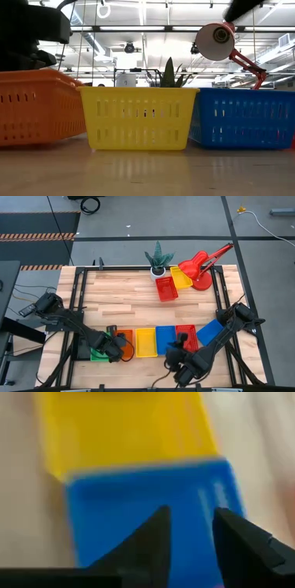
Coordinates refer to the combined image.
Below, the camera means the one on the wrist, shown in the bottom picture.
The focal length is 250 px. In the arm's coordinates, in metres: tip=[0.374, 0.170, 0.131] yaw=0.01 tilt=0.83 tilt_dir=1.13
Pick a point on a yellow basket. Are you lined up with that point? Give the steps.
Yellow basket: at (118, 407)
Where the gripper would land if it went straight down: (114, 542)
Error right in the picture ~ -0.009 m
Error up in the picture ~ 0.142 m
Picture right, in the arm's axes = (cos(yaw), sin(yaw)) = (cos(0.01), sin(0.01)) = (1.000, 0.010)
Picture up, in the arm's axes = (-sin(yaw), cos(yaw)) = (-0.010, 1.000)
Move = error right * picture right + error up * picture up = -0.009 * (1.000, 0.010) + 0.142 * (-0.010, 1.000) = (-0.010, 0.142) m
New position = tip + move = (0.374, 0.170) + (-0.010, 0.142) = (0.364, 0.312) m
Length of the move = sqrt((-0.010)**2 + 0.142**2) = 0.142 m
Lined up (within 0.02 m)? 0.142 >= 0.02, so no
